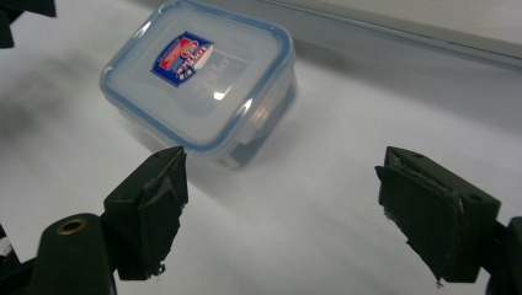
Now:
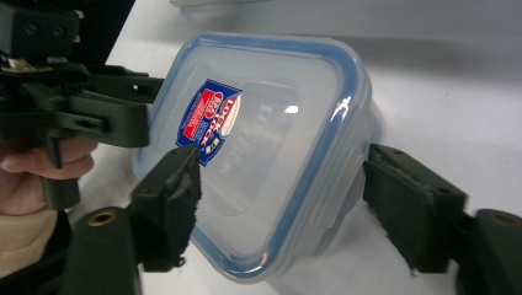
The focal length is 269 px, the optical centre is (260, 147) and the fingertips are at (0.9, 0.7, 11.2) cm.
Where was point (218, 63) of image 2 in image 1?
[196, 22]
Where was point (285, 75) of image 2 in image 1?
[245, 40]
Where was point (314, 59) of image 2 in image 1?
[266, 34]
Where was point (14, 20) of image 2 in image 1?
out of view
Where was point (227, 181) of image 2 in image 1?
[195, 97]
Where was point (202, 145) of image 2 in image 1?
[176, 73]
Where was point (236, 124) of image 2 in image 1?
[207, 63]
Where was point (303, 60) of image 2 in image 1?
[259, 34]
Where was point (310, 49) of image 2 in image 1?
[265, 27]
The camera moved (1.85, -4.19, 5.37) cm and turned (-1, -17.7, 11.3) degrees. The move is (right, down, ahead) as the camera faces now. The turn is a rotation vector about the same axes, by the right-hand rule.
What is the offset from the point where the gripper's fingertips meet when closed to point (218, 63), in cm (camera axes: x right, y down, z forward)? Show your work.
Same point in image 1: (196, 22)
Lens distortion: small
With the camera's turn undone = (196, 22) rotated by (1, 17.7, -11.3) degrees = (257, 28)
Shift in x = 257 - 218 = 39 px
Pixels from centre = 257 - 260 = -3 px
Depth = (focal length * move right - pixels from centre * move ahead) / shift = (269 * 1.85 - (-3) * 5.37) / 39 = (497.65 - (-16.11)) / 39 = 513.76 / 39 = 13.2 cm
Right of the camera = (x - centre x) * depth / focal length = (218 - 260) * 13.2 / 269 = -2.1 cm
Down from the camera = (y - centre y) * depth / focal length = (63 - 147) * 13.2 / 269 = -4.1 cm
From the fingertips = (right, down, depth) - fingertips = (-2.1, -4.1, 13.2) - (0.9, 0.7, 11.2) = (-3.0, -4.8, 2.0) cm
Between the fingers? no
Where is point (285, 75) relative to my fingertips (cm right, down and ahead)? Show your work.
Same point in image 1: (245, 40)
Lens distortion: small
With the camera's turn undone = (245, 40) rotated by (1, 17.7, -11.3) degrees = (307, 29)
Shift in y = 29 - 75 = -46 px
Pixels from centre = 29 - 147 = -118 px
Depth = (focal length * move down - pixels from centre * move ahead) / shift = (269 * (-4.19) - (-118) * 5.37) / (-46) = (-1127.11 - (-633.66)) / (-46) = -493.45 / (-46) = 10.7 cm
Right of the camera = (x - centre x) * depth / focal length = (285 - 260) * 10.7 / 269 = 1.0 cm
Down from the camera = (y - centre y) * depth / focal length = (75 - 147) * 10.7 / 269 = -2.9 cm
From the fingertips = (right, down, depth) - fingertips = (1.0, -2.9, 10.7) - (0.9, 0.7, 11.2) = (0.1, -3.6, -0.5) cm
Between the fingers? no
